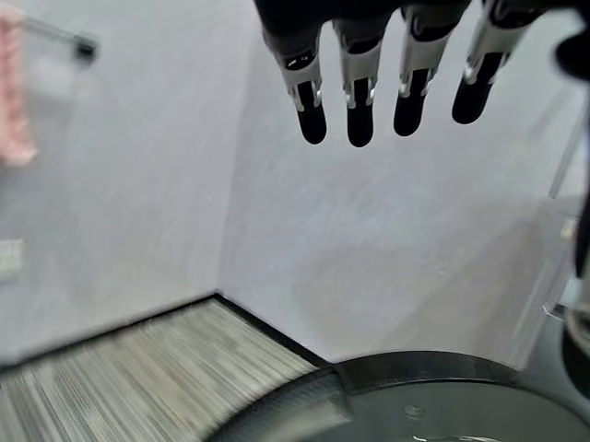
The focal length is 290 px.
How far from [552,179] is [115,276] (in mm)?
1393

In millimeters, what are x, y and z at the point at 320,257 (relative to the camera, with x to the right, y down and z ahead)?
(57, 72, 917)

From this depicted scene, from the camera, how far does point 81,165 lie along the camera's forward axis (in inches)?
33.20

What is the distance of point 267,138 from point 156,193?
1.518 feet

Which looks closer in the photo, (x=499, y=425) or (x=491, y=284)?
(x=499, y=425)

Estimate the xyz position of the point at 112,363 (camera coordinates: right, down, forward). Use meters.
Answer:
(-0.631, 0.428, 0.939)

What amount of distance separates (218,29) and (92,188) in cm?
68.3

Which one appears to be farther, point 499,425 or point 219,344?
point 219,344

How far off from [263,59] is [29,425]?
4.133 feet

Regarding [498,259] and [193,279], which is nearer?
[498,259]

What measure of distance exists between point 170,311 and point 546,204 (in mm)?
1254

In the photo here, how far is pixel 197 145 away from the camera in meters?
1.113

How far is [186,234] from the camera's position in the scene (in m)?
1.107

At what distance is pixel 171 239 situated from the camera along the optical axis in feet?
3.712

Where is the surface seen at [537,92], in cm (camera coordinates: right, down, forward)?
(58.3, -35.4, 70.4)

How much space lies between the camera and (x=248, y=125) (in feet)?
3.402

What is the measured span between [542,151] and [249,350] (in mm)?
1018

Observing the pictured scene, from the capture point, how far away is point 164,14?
2.816 ft

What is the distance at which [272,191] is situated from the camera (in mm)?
988

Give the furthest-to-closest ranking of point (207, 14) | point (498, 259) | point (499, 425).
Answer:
point (207, 14) → point (498, 259) → point (499, 425)

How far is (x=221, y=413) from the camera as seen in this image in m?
0.886

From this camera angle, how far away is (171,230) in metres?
1.131

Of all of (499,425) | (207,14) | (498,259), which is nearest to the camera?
(499,425)
